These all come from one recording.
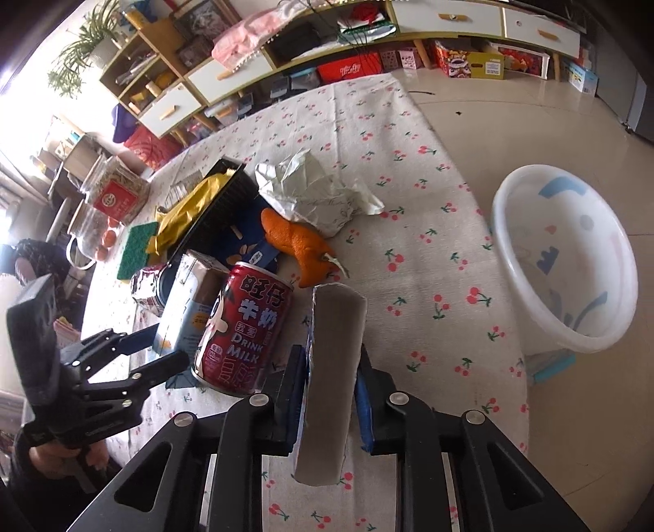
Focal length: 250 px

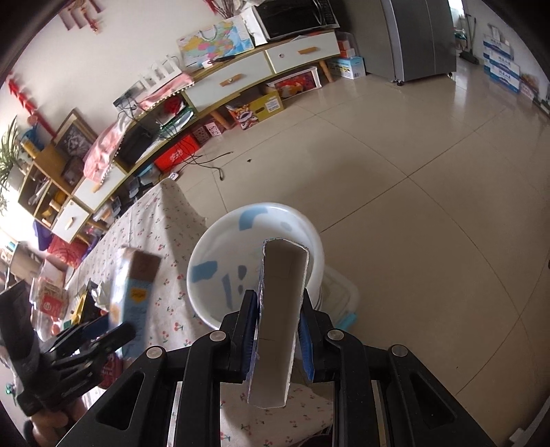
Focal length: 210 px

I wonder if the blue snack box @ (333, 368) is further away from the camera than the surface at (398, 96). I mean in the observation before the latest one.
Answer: no
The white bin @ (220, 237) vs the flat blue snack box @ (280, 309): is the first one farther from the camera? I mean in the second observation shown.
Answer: yes
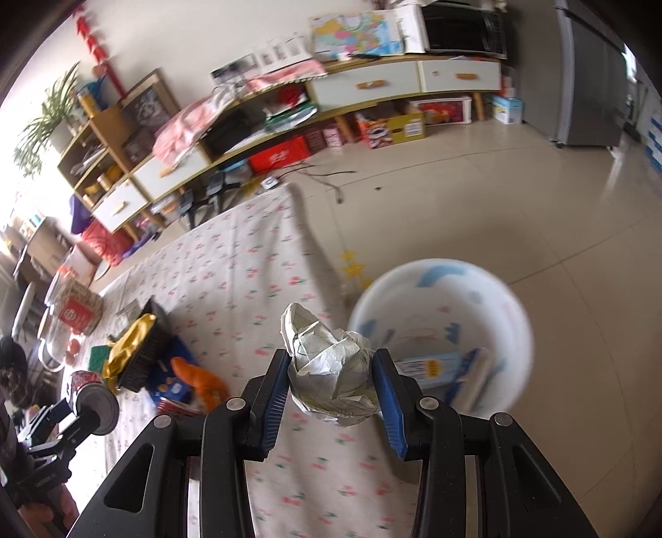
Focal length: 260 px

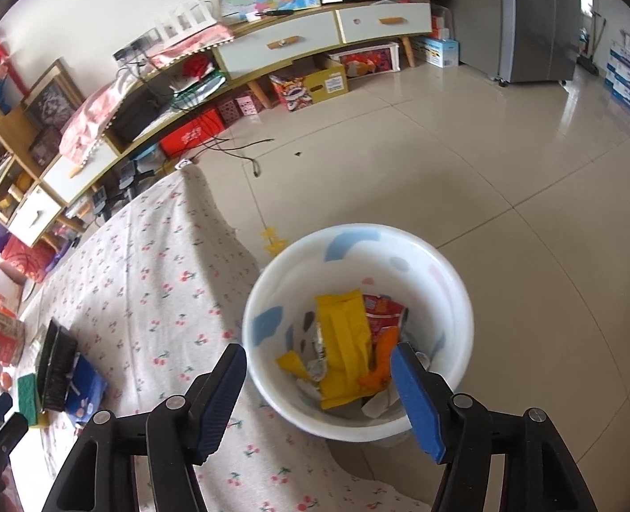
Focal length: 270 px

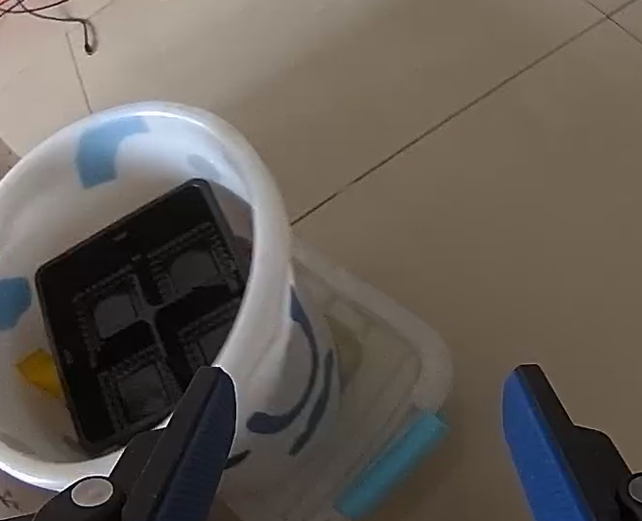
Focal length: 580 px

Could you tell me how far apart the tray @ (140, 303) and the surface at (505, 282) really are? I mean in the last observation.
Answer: 0.332 metres
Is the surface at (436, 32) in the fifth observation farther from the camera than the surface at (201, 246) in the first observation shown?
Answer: yes
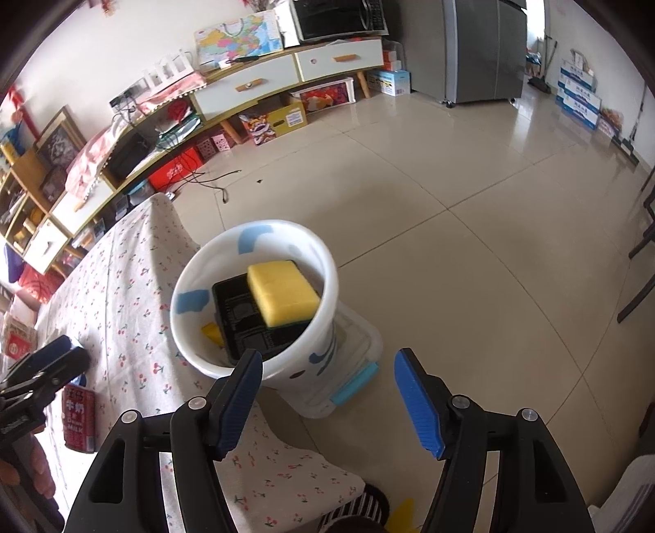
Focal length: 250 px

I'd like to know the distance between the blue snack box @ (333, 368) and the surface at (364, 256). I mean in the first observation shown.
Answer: 0.115 metres
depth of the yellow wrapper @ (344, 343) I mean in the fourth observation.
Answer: 0.279 metres
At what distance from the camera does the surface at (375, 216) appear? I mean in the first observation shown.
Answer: 0.196 metres
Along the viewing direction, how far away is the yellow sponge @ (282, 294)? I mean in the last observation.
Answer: 0.269 metres
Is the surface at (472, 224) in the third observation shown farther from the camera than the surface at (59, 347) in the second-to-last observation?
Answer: yes
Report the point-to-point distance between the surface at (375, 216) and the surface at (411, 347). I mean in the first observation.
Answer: 0.106 metres
